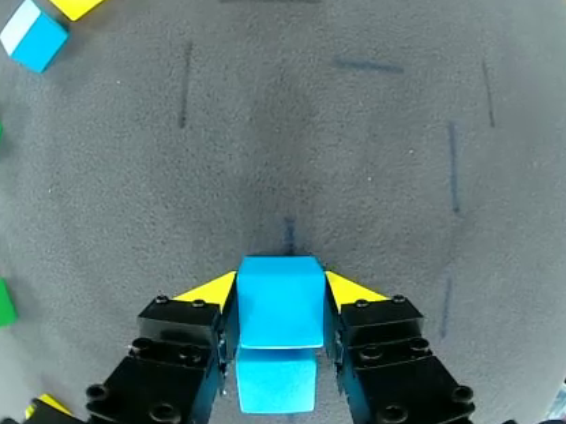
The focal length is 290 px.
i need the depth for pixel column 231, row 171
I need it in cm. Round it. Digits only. 12
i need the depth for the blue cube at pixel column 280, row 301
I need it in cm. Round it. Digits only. 10
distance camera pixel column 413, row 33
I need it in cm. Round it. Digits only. 12
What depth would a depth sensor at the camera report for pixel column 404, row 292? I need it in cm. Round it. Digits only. 13
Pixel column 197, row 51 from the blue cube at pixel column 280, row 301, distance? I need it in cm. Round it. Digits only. 11
